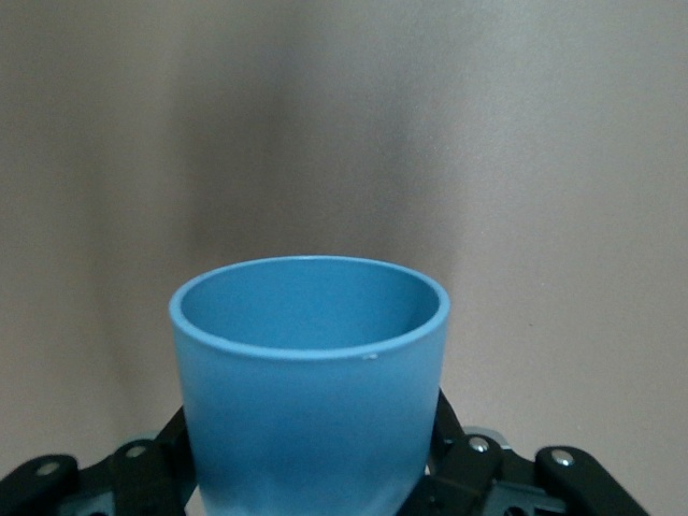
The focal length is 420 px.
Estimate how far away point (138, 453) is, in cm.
11.5
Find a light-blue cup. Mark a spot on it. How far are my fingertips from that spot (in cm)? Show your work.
Where the fingertips would meet: pixel (319, 411), depth ≈ 16.4 cm
Light-blue cup: pixel (309, 355), depth ≈ 9.2 cm
Ahead = object depth - fingertip depth = 9.2 - 16.4 = -7.2 cm
Right of the fingertips ≈ 0.3 cm
Down from the fingertips ≈ -3.9 cm
Total distance = √(ahead² + right² + down²) = √((-7.2)² + 0.3² + (-3.9)²) = 8.2 cm
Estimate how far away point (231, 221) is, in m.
0.23
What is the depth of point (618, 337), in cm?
21.5
